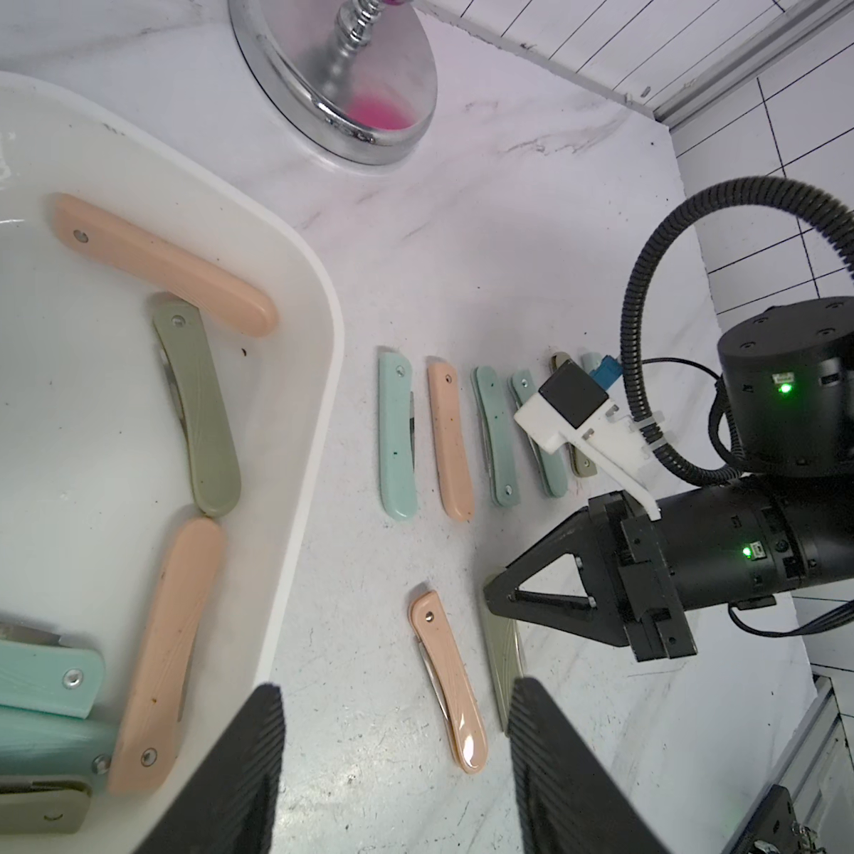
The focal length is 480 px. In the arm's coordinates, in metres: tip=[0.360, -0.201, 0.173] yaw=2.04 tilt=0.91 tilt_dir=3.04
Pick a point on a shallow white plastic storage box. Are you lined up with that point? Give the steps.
Shallow white plastic storage box: pixel (322, 413)
Spot straight below the gripper: (195, 627)
Offset right in the picture ≈ 0.033 m
Offset up in the picture ≈ 0.082 m
Picture right, in the arm's axes = (cos(yaw), sin(yaw)) = (cos(2.04), sin(2.04)) = (-0.452, 0.892)
Picture up, in the arm's axes = (-sin(yaw), cos(yaw)) = (-0.892, -0.452)
Move = offset right × picture right + offset up × picture up = 0.033 × (-0.452, 0.892) + 0.082 × (-0.892, -0.452) = (-0.088, -0.008) m
Goal = tip + move = (0.360, -0.201) + (-0.088, -0.008) = (0.272, -0.209) m
Length of the move = √((-0.088)² + (-0.008)²) = 0.088 m
Lined up (within 0.02 m)? 0.088 ≥ 0.02, so no
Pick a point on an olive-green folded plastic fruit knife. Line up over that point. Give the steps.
Olive-green folded plastic fruit knife: pixel (503, 650)
Spot straight below the gripper: (195, 627)
Offset right in the picture ≈ 0.196 m
Offset up in the picture ≈ -0.027 m
Picture right, in the arm's axes = (cos(yaw), sin(yaw)) = (cos(2.04), sin(2.04)) = (-0.452, 0.892)
Picture up, in the arm's axes = (-sin(yaw), cos(yaw)) = (-0.892, -0.452)
Move = offset right × picture right + offset up × picture up = 0.196 × (-0.452, 0.892) + (-0.027) × (-0.892, -0.452) = (-0.065, 0.187) m
Goal = tip + move = (0.360, -0.201) + (-0.065, 0.187) = (0.295, -0.014) m
Length of the move = √((-0.065)² + 0.187²) = 0.198 m
Lined up before the move (within 0.02 m)? 0.198 ≥ 0.02, so no
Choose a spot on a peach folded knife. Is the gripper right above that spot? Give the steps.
Peach folded knife: pixel (448, 684)
Spot straight below the gripper: (195, 627)
Offset right in the picture ≈ 0.149 m
Offset up in the picture ≈ -0.040 m
Picture right, in the arm's axes = (cos(yaw), sin(yaw)) = (cos(2.04), sin(2.04)) = (-0.452, 0.892)
Picture up, in the arm's axes = (-sin(yaw), cos(yaw)) = (-0.892, -0.452)
Move = offset right × picture right + offset up × picture up = 0.149 × (-0.452, 0.892) + (-0.040) × (-0.892, -0.452) = (-0.032, 0.151) m
Goal = tip + move = (0.360, -0.201) + (-0.032, 0.151) = (0.328, -0.050) m
Length of the move = √((-0.032)² + 0.151²) = 0.154 m
Lined up (within 0.02 m)? 0.154 ≥ 0.02, so no
